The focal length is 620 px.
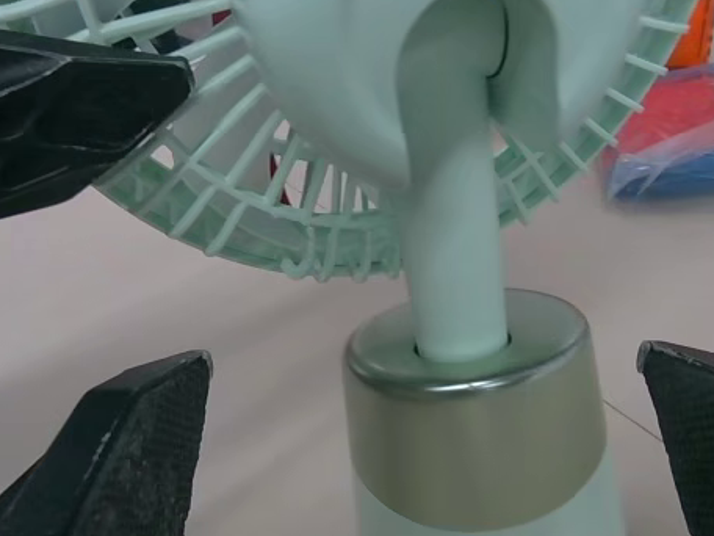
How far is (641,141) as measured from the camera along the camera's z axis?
34.7cm

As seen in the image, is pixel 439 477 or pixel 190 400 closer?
pixel 190 400

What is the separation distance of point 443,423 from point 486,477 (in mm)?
14

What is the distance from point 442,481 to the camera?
118mm

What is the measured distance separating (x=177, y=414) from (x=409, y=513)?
62 mm

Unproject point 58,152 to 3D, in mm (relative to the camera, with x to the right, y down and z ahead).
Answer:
(-40, -15, 86)

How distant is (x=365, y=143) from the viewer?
0.079 m

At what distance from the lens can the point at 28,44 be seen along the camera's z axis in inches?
3.15

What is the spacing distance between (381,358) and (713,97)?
0.347 meters

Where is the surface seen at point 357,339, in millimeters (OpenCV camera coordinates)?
(0, 16, 135)

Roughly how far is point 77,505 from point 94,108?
0.054m

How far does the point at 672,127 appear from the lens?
1.161ft

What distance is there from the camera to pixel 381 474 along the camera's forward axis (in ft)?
0.416

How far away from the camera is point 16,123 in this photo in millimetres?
81

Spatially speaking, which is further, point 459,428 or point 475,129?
point 459,428

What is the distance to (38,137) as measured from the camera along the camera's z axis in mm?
83

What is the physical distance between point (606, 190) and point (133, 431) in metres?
0.341

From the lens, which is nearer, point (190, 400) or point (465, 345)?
point (190, 400)

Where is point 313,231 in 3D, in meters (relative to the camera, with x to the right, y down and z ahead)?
(-0.009, -0.007, 0.130)

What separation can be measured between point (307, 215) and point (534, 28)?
60 millimetres

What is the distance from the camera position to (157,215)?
0.109m
